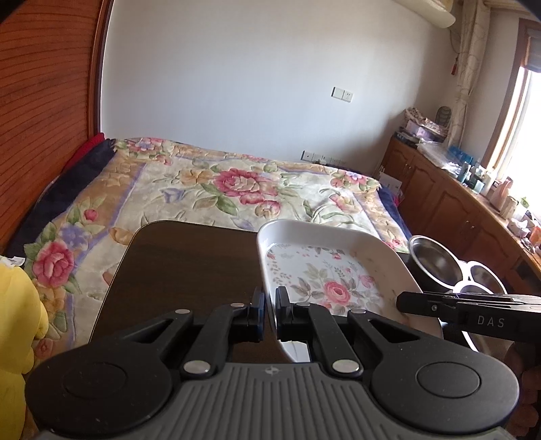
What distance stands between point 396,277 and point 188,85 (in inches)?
74.28

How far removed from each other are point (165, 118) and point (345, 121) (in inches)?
55.79

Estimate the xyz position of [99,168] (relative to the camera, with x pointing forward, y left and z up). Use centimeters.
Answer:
(73.3, 63.8, 24.7)

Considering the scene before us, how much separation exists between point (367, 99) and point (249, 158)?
4.049 feet

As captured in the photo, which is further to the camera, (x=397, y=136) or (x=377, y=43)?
(x=397, y=136)

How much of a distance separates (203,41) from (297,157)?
1.20 meters

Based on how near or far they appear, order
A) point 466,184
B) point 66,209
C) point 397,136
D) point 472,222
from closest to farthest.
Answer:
point 66,209 < point 472,222 < point 466,184 < point 397,136

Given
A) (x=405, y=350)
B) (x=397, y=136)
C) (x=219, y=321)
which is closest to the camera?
(x=405, y=350)

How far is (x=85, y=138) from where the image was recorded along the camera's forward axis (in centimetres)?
74.4

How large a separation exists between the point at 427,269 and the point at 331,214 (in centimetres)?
62.3

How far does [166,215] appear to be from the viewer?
72.3 cm

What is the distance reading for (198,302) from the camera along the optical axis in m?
0.25

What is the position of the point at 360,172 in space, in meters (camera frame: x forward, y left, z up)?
(2.106, -0.767, 0.561)

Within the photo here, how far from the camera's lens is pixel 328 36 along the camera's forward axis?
1.38 metres

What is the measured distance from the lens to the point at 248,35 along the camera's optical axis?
52.93 inches

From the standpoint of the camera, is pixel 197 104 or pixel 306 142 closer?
pixel 197 104

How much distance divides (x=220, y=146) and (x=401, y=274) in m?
1.90

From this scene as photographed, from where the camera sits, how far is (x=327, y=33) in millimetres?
1366

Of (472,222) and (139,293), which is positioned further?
(472,222)

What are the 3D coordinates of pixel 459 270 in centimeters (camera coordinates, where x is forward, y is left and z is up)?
(34.7, -32.0, -6.0)

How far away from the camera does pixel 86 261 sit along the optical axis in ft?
1.57

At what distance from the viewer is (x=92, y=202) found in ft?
1.93

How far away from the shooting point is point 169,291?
247mm
